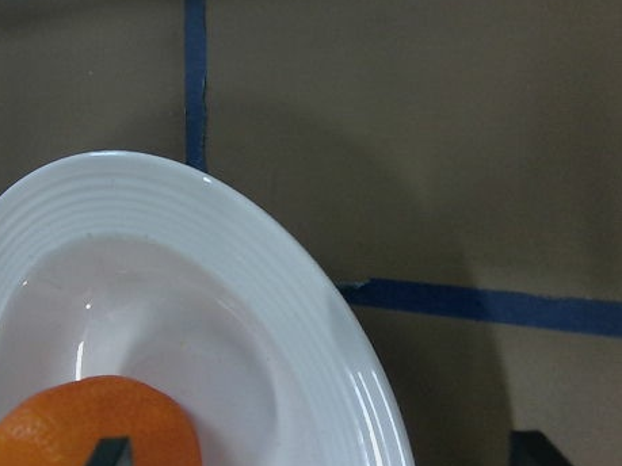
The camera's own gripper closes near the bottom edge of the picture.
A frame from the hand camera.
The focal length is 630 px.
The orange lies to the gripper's left.
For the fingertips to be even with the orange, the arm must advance 4 centimetres.
